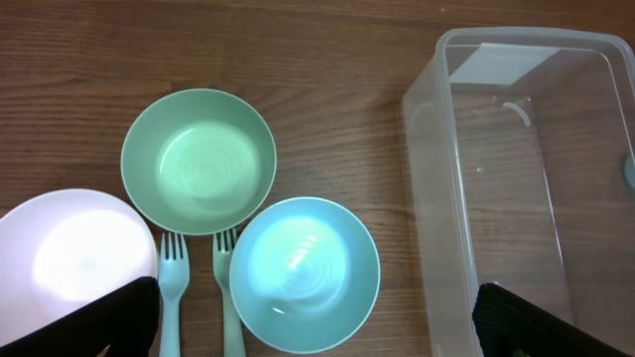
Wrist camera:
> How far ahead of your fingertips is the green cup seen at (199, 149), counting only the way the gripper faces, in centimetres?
21.1 cm
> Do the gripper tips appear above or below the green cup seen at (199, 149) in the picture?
below
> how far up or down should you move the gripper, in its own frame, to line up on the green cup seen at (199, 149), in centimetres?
3.4 cm down
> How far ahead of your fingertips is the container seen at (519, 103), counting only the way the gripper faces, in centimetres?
30.2 cm
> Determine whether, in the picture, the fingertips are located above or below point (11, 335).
above
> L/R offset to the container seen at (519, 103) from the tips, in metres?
0.233 m to the right
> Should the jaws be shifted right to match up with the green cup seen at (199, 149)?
no
